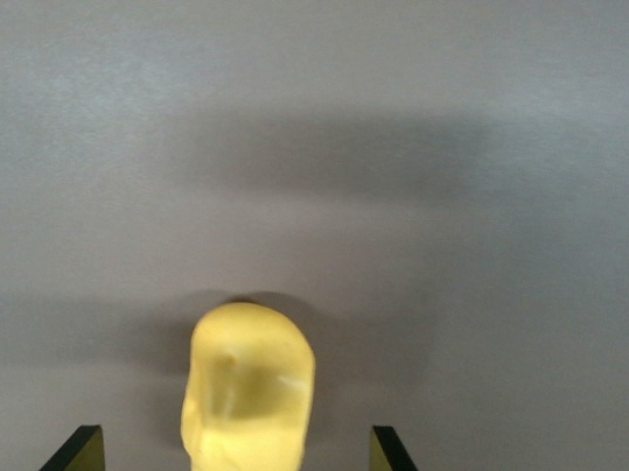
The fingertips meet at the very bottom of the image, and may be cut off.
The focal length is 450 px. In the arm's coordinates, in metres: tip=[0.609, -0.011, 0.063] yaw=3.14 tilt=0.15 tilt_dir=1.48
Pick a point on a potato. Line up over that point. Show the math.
Potato: pixel (249, 398)
Where the gripper would land: (238, 445)
Offset right in the picture: about 0.005 m
Offset up in the picture: about 0.019 m
Picture right, in the arm's axes = (cos(yaw), sin(yaw)) = (cos(3.14), sin(3.14)) = (-1.000, 0.002)
Picture up, in the arm's axes = (-sin(yaw), cos(yaw)) = (-0.002, -1.000)
Move = offset right * picture right + offset up * picture up = 0.005 * (-1.000, 0.002) + 0.019 * (-0.002, -1.000) = (-0.005, -0.019) m
Goal = tip + move = (0.609, -0.011) + (-0.005, -0.019) = (0.604, -0.030) m
Distance to move = sqrt((-0.005)^2 + (-0.019)^2) = 0.01965 m
Already lined up (within 0.02 m)? 0.01965 < 0.02, so yes
